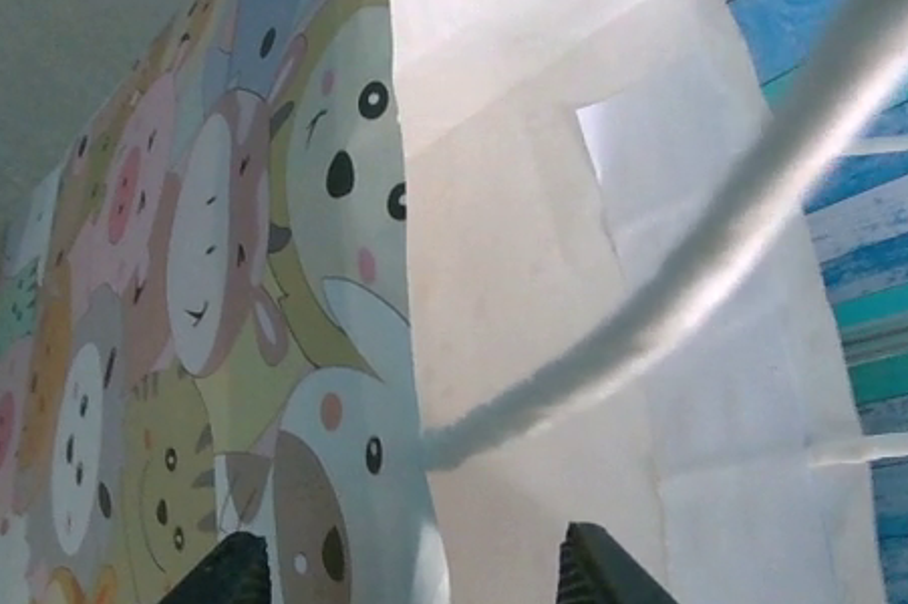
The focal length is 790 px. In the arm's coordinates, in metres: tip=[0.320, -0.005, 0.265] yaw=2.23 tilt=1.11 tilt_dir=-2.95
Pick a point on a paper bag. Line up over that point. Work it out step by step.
Paper bag: pixel (542, 11)
Where the gripper would land: (407, 569)
Gap right in the image ≈ 0.063 m
Gap up in the image ≈ 0.148 m
Image right, in the arm's axes = (cos(yaw), sin(yaw)) = (cos(2.23), sin(2.23)) = (-0.612, 0.790)
Image up, in the arm's axes = (-sin(yaw), cos(yaw)) = (-0.790, -0.612)
Move = gap right × image right + gap up × image up = 0.063 × (-0.612, 0.790) + 0.148 × (-0.790, -0.612) = (-0.155, -0.041) m
Target = tip + move = (0.320, -0.005) + (-0.155, -0.041) = (0.165, -0.046) m
Length of the move = √((-0.155)² + (-0.041)²) = 0.160 m
Lined up already (within 0.02 m)? 0.160 ≥ 0.02, so no
